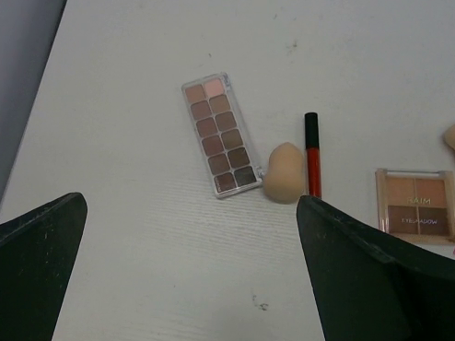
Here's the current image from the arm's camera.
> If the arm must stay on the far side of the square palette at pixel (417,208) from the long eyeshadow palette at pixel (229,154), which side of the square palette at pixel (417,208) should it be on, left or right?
Right.
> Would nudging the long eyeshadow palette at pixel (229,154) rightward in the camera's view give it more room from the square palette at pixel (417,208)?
No.
